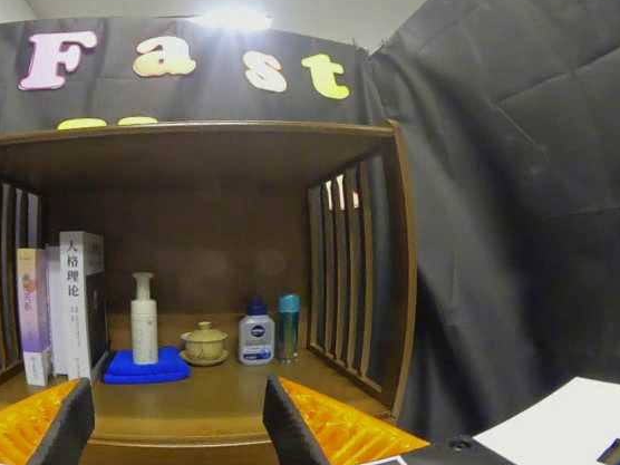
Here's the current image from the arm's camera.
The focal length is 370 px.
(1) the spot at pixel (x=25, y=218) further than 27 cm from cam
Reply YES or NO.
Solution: YES.
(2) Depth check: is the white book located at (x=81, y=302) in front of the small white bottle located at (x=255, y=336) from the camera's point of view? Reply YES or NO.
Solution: YES.
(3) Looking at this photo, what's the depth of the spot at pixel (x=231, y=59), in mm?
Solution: 1044 mm.
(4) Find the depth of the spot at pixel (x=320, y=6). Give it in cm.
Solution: 169.4 cm.
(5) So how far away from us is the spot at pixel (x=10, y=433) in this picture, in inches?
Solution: 2.6 in.
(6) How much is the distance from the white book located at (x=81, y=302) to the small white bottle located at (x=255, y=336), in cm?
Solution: 29.5 cm.
